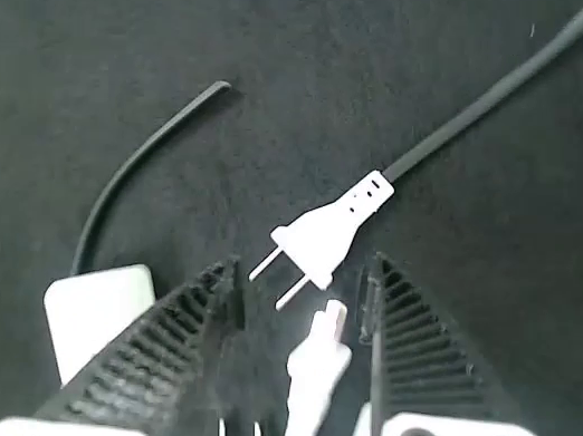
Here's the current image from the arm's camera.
Distance of the loose two-prong plug near (322, 239) from the lens? No need to be exact. Answer in a sentence.
=> That's 16 centimetres.
What's the camera's distance to the black mat near (555, 281)? No need to be exact. Tell me briefly.
=> About 16 centimetres.
Checking: how far is the outlet socket near (98, 309) from my camera right now? No need to be exact. Answer in a sentence.
=> It's 17 centimetres away.
